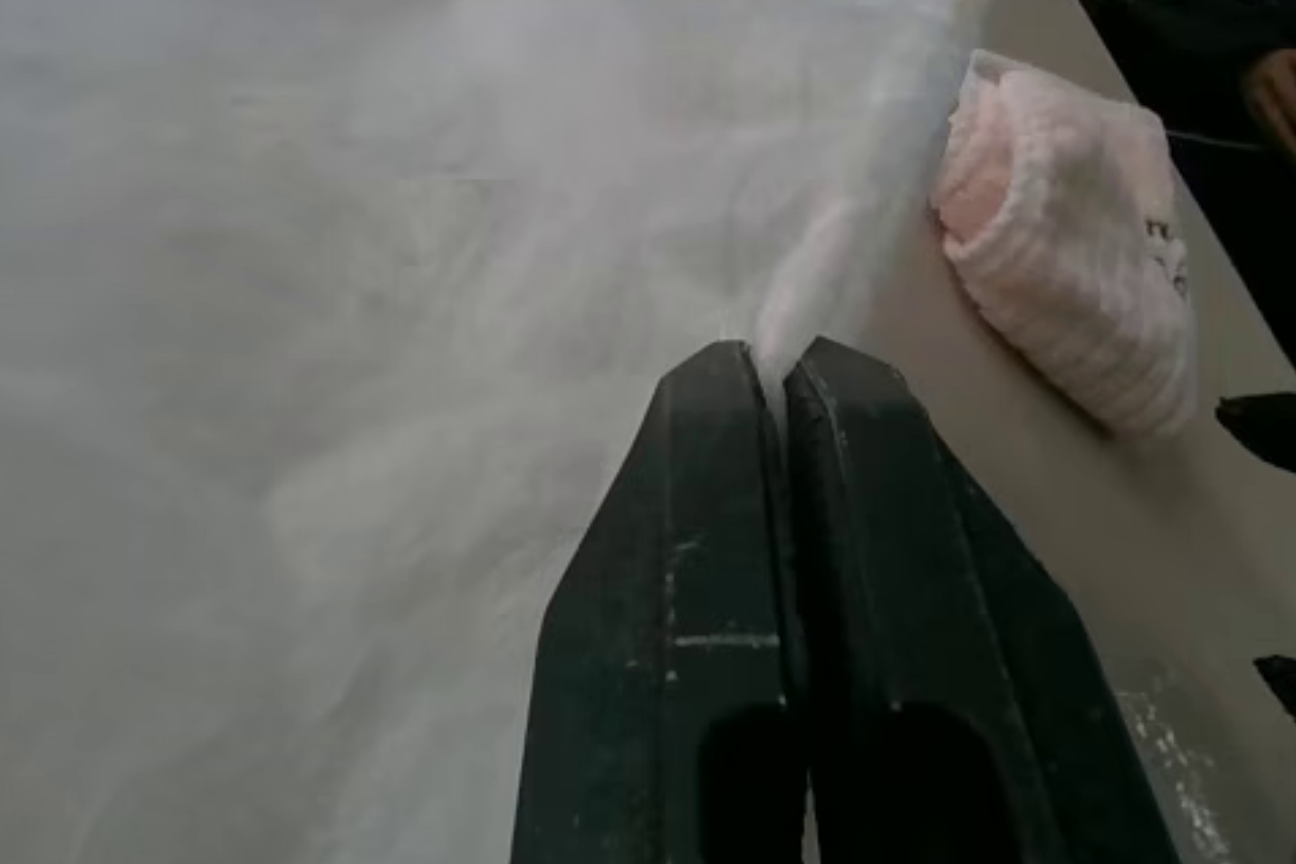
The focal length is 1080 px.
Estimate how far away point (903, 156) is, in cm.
11.1
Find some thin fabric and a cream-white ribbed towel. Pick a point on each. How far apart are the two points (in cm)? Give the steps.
Thin fabric: at (289, 158), depth ≈ 14.0 cm
Cream-white ribbed towel: at (1055, 186), depth ≈ 35.8 cm
Offset across the image ≈ 18.1 cm
Depth offset = 35.8 - 14.0 = 21.8 cm
Distance = √(offset across the image² + depth offset²) = √(18.1² + 21.8²) = 28.3 cm
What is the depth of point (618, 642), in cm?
6.1
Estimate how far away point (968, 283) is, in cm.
36.3
